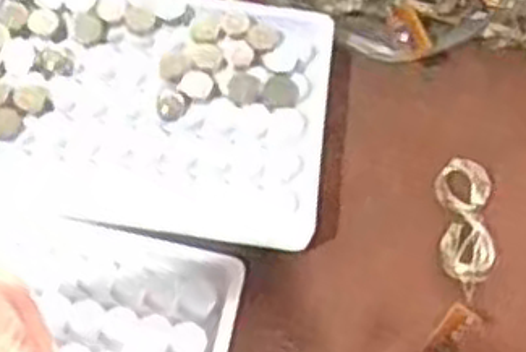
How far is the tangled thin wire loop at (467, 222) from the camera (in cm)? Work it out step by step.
Edge pixels: (459, 157), (469, 302)
Physical size ≈ 5.2 cm
Size in the image = √((469 − 459)² + (302 − 157)²) = 145 px
Focal length ≈ 1040 px
Depth = focal length × physical size ÷ size in the image = 1040 × 5.2 ÷ 145 = 37.3 cm
